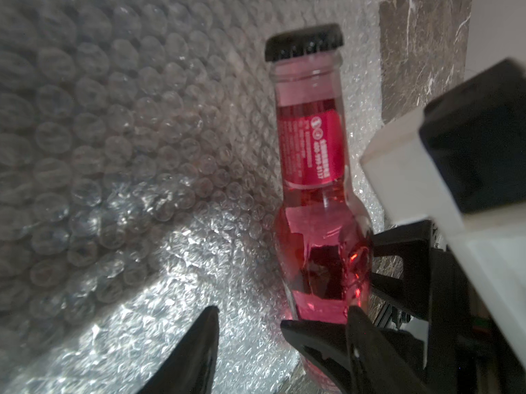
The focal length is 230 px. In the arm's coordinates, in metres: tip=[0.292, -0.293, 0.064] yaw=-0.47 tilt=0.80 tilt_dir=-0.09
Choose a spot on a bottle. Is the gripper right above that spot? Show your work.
Bottle: at (319, 239)
Going straight down, the gripper lands at: (219, 270)
Offset right in the image ≈ 0.020 m
Offset up in the image ≈ 0.028 m
Image right, in the arm's axes = (cos(yaw), sin(yaw)) = (cos(-0.47), sin(-0.47)) = (0.892, -0.453)
Image up, in the arm's axes = (-sin(yaw), cos(yaw)) = (0.453, 0.892)
Move = offset right × image right + offset up × image up = 0.020 × (0.892, -0.453) + 0.028 × (0.453, 0.892) = (0.031, 0.016) m
New position = tip + move = (0.292, -0.293) + (0.031, 0.016) = (0.323, -0.277) m
Length of the move = √(0.031² + 0.016²) = 0.035 m
Lined up (within 0.02 m)? 0.035 ≥ 0.02, so no
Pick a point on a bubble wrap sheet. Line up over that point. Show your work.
Bubble wrap sheet: at (119, 191)
Going straight down, the gripper lands at: (219, 270)
Offset right in the image ≈ -0.042 m
Offset up in the image ≈ 0.049 m
Image right, in the arm's axes = (cos(yaw), sin(yaw)) = (cos(-0.47), sin(-0.47)) = (0.892, -0.453)
Image up, in the arm's axes = (-sin(yaw), cos(yaw)) = (0.453, 0.892)
Move = offset right × image right + offset up × image up = -0.042 × (0.892, -0.453) + 0.049 × (0.453, 0.892) = (-0.015, 0.063) m
New position = tip + move = (0.292, -0.293) + (-0.015, 0.063) = (0.277, -0.230) m
Length of the move = √((-0.015)² + 0.063²) = 0.065 m
Lined up before the move (within 0.02 m)? 0.065 ≥ 0.02, so no
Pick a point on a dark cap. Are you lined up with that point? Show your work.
Dark cap: at (329, 38)
Going straight down, the gripper lands at: (219, 270)
Offset right in the image ≈ 0.014 m
Offset up in the image ≈ 0.099 m
Image right, in the arm's axes = (cos(yaw), sin(yaw)) = (cos(-0.47), sin(-0.47)) = (0.892, -0.453)
Image up, in the arm's axes = (-sin(yaw), cos(yaw)) = (0.453, 0.892)
Move = offset right × image right + offset up × image up = 0.014 × (0.892, -0.453) + 0.099 × (0.453, 0.892) = (0.057, 0.082) m
New position = tip + move = (0.292, -0.293) + (0.057, 0.082) = (0.349, -0.211) m
Length of the move = √(0.057² + 0.082²) = 0.100 m
Lined up (within 0.02 m)? 0.100 ≥ 0.02, so no
